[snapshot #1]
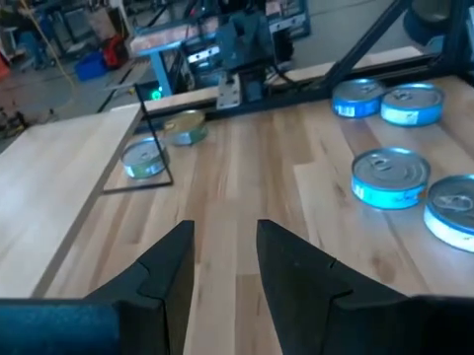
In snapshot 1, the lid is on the right.
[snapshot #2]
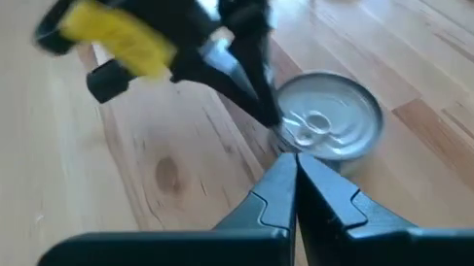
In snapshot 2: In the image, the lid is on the right.
